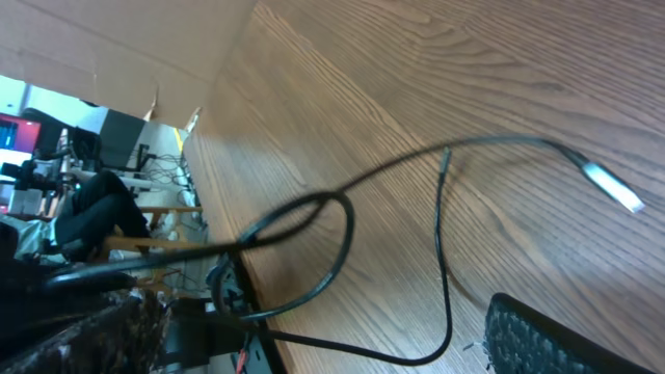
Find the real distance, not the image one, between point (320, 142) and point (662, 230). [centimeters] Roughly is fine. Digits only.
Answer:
39
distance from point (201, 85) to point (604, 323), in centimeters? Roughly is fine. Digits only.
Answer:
85
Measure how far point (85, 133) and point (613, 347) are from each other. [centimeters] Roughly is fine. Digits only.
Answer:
394
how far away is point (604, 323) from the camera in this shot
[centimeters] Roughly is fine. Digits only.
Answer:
26
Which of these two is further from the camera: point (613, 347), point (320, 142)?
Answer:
point (320, 142)
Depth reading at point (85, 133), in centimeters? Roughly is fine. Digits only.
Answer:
319
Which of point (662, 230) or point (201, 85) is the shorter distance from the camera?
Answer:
point (662, 230)
